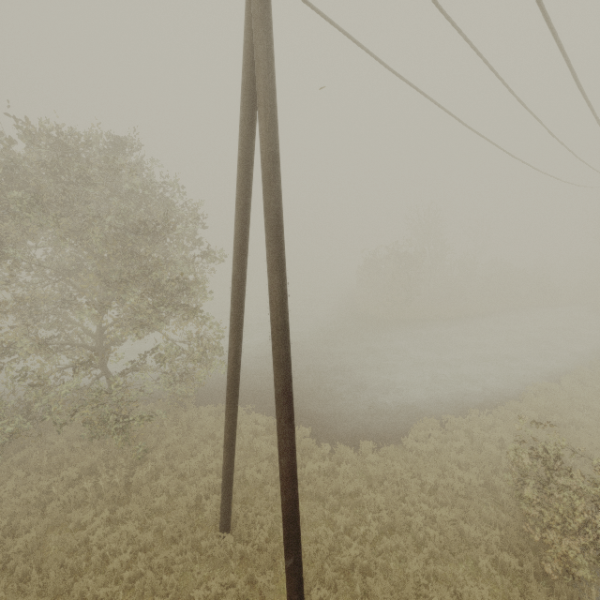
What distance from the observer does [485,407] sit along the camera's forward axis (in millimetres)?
14031

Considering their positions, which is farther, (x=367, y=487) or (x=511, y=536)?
(x=367, y=487)

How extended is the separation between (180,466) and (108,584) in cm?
326

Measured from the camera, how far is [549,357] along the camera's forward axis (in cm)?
1953

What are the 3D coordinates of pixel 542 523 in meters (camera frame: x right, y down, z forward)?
(6.22, 5.74, 7.70)

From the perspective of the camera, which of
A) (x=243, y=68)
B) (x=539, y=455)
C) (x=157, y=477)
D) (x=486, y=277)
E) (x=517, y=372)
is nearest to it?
(x=243, y=68)

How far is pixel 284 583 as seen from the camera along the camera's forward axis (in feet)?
23.2

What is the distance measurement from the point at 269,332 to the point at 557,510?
1940 centimetres

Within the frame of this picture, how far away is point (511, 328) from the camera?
2531 cm

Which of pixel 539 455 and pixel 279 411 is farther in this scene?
pixel 539 455

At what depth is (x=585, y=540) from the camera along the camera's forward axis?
6.62 meters

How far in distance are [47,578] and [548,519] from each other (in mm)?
11725

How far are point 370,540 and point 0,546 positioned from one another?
32.2 feet

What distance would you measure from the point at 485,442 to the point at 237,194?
12777 mm

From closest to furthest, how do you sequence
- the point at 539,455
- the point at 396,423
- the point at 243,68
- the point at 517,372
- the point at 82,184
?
the point at 243,68, the point at 539,455, the point at 82,184, the point at 396,423, the point at 517,372

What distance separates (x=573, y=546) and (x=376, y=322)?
20.6 metres

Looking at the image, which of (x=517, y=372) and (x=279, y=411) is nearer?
(x=279, y=411)

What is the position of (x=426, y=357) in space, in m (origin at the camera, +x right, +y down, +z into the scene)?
(8.27, 3.78, 19.69)

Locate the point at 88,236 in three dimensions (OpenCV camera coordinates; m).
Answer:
(-6.28, -1.88, 8.91)

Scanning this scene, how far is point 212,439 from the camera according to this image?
39.2ft

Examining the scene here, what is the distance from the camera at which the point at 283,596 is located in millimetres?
6832

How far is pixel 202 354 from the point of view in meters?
11.1
